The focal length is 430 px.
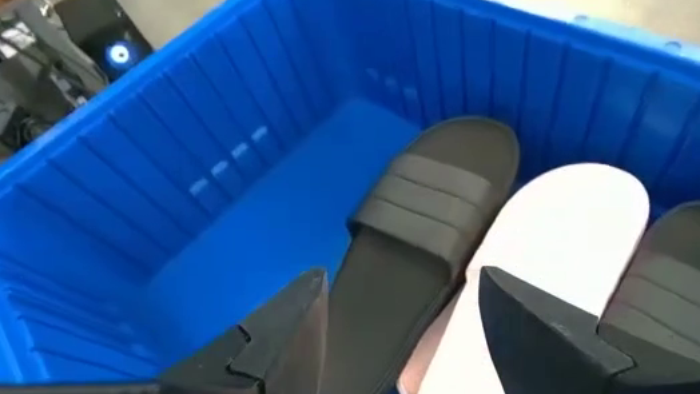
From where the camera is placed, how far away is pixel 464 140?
380mm

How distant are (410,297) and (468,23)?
0.782 ft

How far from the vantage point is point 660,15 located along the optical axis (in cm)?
170.6

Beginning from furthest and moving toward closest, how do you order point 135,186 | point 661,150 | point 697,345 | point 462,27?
point 135,186
point 462,27
point 661,150
point 697,345

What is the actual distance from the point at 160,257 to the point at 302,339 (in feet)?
1.59

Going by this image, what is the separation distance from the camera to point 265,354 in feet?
0.20

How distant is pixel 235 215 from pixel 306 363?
47.9 centimetres

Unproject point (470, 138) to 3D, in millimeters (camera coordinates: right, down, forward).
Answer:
(107, -52, 380)

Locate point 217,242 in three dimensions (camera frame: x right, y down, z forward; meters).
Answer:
(-0.157, 0.054, 0.523)

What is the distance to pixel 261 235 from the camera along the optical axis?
1.684 feet

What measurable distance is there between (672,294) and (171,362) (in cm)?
44.2

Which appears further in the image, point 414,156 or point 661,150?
point 414,156

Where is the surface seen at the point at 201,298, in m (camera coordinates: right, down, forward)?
(-0.164, 0.112, 0.485)

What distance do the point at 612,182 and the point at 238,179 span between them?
400 mm

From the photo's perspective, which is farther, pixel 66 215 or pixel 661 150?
pixel 66 215

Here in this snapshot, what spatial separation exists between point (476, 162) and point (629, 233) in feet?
0.41

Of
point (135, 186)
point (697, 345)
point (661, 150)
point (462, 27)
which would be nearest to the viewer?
point (697, 345)

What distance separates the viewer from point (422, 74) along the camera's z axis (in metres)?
0.47

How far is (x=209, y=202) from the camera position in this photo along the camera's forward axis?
52.4 centimetres

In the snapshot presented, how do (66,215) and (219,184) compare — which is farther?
(219,184)

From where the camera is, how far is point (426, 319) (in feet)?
1.12

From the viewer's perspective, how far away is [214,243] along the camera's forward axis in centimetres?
52.3

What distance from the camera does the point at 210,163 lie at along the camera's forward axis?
0.50m
